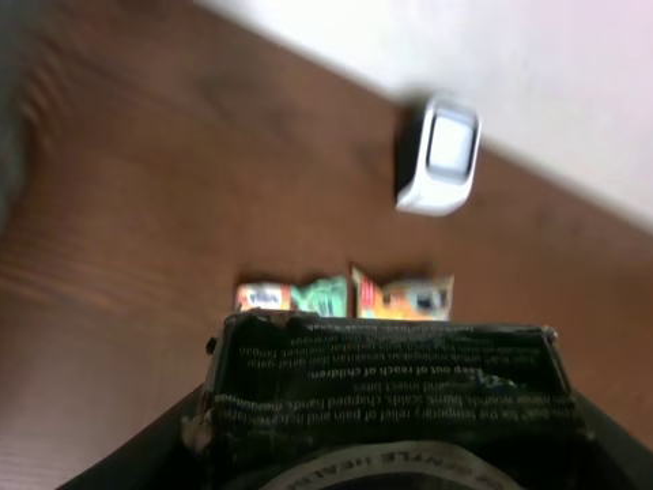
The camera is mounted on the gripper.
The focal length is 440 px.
the point at (166, 106) depth from viewpoint: 18.9 inches.
estimated 3D distance, the point at (166, 106) to the point at (340, 48): 8.4 inches.
depth of the point at (238, 460): 2.6 inches.
